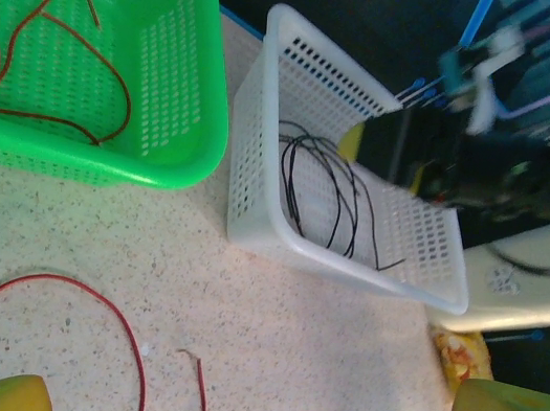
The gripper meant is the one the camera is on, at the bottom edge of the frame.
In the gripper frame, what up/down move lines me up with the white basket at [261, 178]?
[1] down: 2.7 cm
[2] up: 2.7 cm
[1]
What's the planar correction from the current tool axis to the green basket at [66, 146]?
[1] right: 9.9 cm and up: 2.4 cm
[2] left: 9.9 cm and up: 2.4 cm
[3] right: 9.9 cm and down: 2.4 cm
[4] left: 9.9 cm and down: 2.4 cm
[2]
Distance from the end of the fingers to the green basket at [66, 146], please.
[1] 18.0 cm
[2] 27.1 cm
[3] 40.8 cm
[1]
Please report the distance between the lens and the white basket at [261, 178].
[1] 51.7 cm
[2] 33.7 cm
[2]
